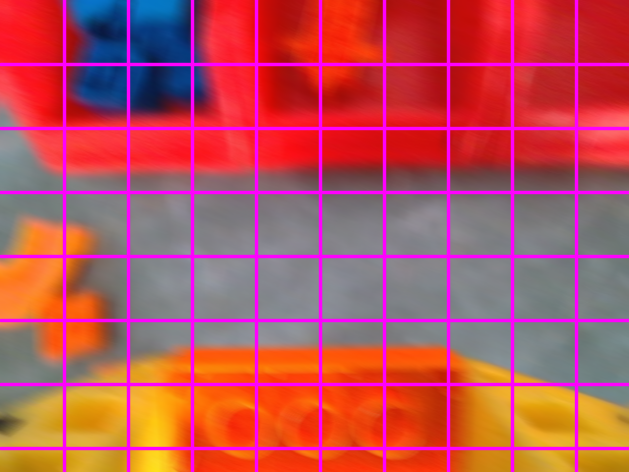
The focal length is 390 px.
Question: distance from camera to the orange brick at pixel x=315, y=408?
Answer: 3.2 inches

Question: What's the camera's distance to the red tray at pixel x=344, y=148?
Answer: 7.7 inches

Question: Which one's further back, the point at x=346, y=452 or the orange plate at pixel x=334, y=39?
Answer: the orange plate at pixel x=334, y=39

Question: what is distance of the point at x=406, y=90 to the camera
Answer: 9.2 inches

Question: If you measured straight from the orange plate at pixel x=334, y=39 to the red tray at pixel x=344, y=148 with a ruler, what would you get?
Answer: 2.8 inches

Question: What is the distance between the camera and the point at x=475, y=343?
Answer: 7.9 inches

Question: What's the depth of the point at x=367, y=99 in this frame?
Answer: 9.2 inches

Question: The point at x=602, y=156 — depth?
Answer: 7.2 inches

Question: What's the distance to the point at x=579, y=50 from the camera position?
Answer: 8.9 inches

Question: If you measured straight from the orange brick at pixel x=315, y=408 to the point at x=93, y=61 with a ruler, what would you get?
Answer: 9.0 inches

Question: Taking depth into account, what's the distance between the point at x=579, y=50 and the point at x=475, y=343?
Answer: 7.2 inches

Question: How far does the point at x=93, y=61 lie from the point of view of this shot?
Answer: 8.5 inches

